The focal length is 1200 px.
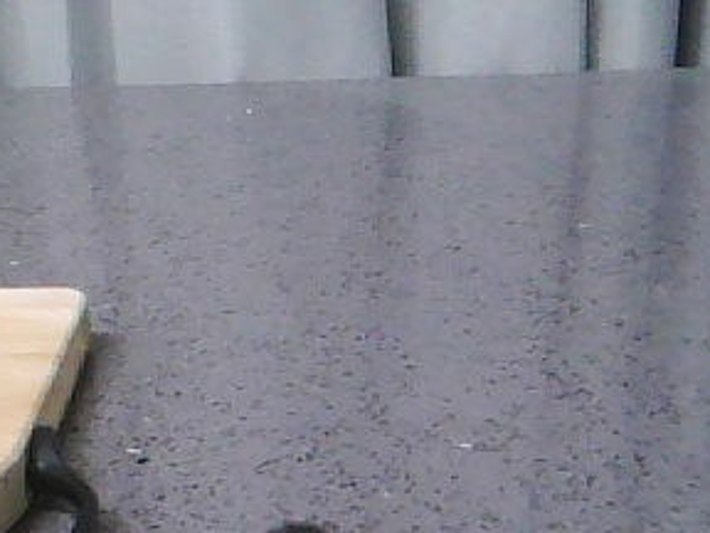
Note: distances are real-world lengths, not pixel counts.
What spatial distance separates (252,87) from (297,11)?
1.96 inches

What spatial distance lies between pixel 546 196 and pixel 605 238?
0.052m

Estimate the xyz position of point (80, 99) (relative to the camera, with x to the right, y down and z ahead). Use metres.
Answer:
(-0.153, -0.093, 0.666)

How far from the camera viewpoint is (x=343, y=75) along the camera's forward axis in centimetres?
70.1

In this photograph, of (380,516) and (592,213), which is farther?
(592,213)

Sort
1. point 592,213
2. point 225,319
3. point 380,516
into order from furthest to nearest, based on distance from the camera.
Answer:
point 592,213, point 225,319, point 380,516

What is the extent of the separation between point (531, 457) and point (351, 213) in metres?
0.196

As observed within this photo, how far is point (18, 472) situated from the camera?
11.12 inches

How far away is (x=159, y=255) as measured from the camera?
1.475ft

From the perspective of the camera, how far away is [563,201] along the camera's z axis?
501 mm

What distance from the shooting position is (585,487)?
0.991 ft

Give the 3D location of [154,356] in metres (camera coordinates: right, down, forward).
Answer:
(-0.062, 0.028, 0.370)

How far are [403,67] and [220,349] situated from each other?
0.376 m

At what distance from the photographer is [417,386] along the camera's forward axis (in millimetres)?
352

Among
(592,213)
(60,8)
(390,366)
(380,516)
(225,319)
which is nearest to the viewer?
(380,516)

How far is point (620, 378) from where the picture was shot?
355 millimetres

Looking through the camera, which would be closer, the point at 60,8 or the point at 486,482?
the point at 486,482

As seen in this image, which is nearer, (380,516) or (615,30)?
(380,516)

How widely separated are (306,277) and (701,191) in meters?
0.182

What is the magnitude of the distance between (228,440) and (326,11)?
0.411 m

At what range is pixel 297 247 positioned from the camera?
456 millimetres

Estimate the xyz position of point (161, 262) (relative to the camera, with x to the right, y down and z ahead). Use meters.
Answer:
(-0.071, -0.001, 0.442)

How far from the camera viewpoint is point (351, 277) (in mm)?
428
